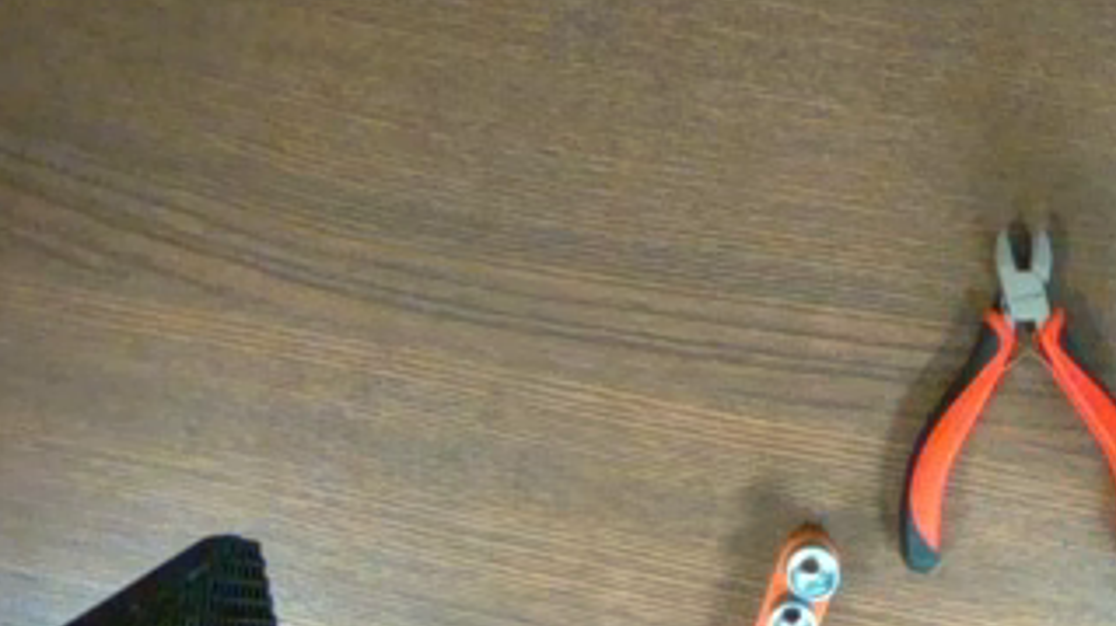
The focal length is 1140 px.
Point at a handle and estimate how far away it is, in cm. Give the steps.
Position in the image: (963, 403)
Edge pixels: (906, 562), (996, 312)
Apparent size = √((996 − 906)² + (562 − 312)²) = 266 px
True size ≈ 8.2 cm
Distance from the camera = focal length × true size ÷ apparent size = 1140 × 8.2 ÷ 266 = 35.1 cm
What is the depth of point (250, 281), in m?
0.378
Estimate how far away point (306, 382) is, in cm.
37.3
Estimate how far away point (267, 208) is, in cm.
38.0
